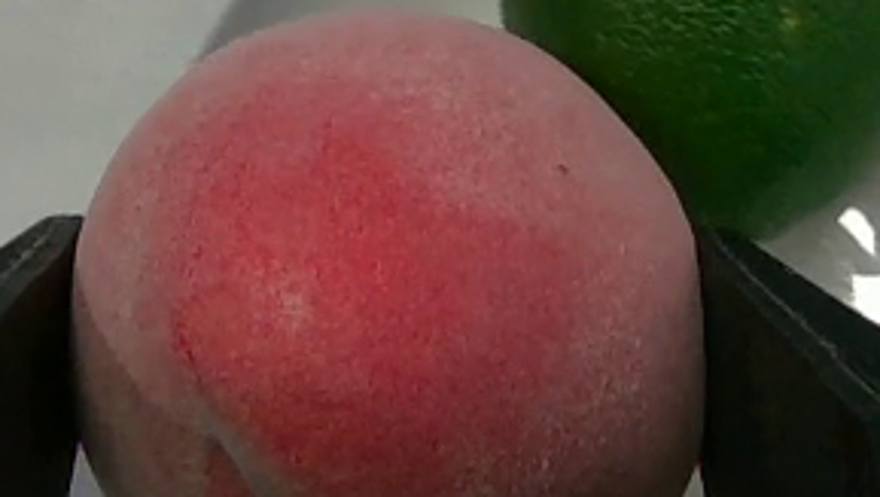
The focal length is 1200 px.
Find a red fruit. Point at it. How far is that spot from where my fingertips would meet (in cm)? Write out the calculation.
Where the fingertips would meet: pixel (388, 251), depth ≈ 14.9 cm
Red fruit: pixel (388, 330), depth ≈ 10.6 cm
Ahead = object depth - fingertip depth = 10.6 - 14.9 = -4.3 cm
Right of the fingertips ≈ 0.0 cm
Down from the fingertips ≈ 0.1 cm
Distance = √(ahead² + right² + down²) = √((-4.3)² + 0.0² + 0.1²) = 4.3 cm
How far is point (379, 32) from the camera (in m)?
0.128
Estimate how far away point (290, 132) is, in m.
0.116
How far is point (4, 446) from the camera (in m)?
0.111
